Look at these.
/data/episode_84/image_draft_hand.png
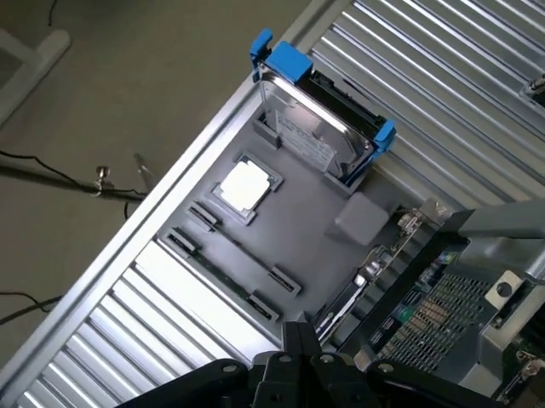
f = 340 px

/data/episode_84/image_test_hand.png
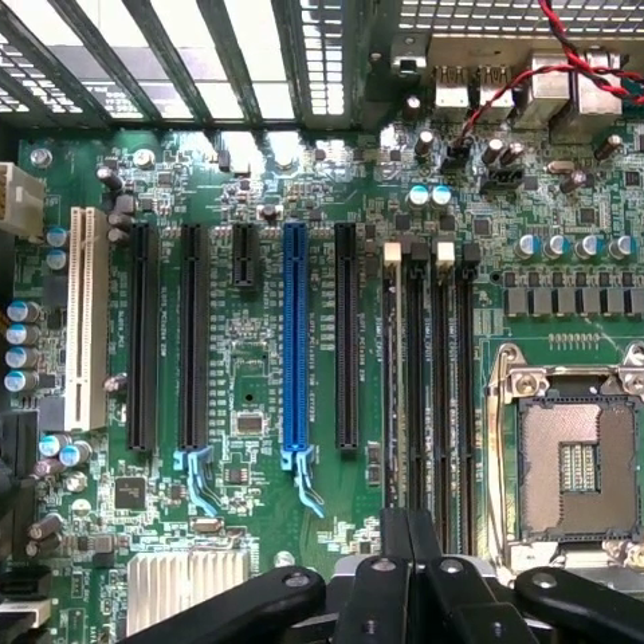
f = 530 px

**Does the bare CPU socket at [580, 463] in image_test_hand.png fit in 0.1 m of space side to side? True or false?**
true

